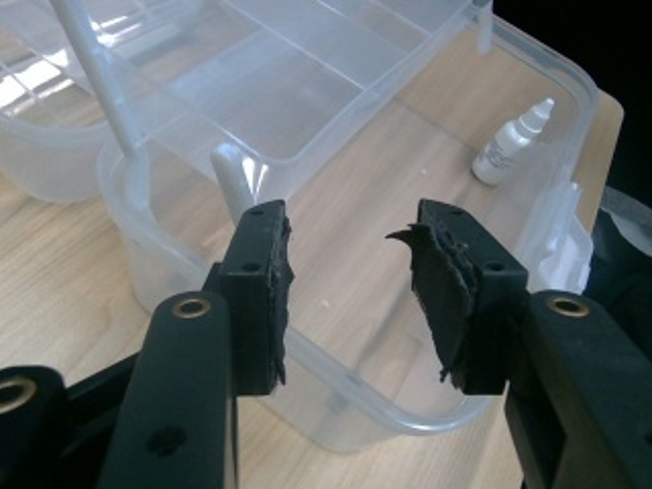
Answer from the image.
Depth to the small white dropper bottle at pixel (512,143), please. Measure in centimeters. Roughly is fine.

36 cm

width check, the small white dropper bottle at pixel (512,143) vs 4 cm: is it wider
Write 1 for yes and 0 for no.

0

